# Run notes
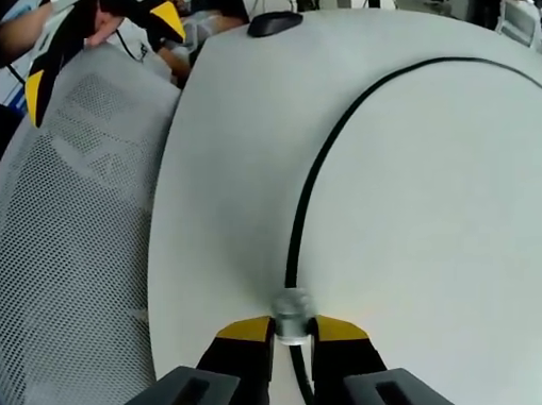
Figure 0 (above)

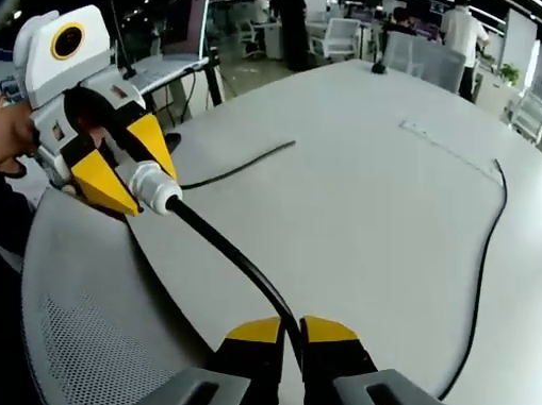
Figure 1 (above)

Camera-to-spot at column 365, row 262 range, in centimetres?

25.3 cm

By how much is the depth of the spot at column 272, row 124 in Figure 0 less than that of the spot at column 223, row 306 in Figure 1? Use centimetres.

4.3 cm

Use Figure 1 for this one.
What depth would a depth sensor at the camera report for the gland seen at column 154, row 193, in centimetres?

9.9 cm

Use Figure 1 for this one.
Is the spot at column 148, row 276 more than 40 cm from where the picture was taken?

no

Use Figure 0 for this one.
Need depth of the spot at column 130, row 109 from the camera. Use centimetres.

22.3 cm

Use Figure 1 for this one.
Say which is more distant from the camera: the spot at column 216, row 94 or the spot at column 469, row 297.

the spot at column 216, row 94

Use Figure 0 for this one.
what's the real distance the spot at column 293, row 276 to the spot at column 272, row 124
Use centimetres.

13.1 cm

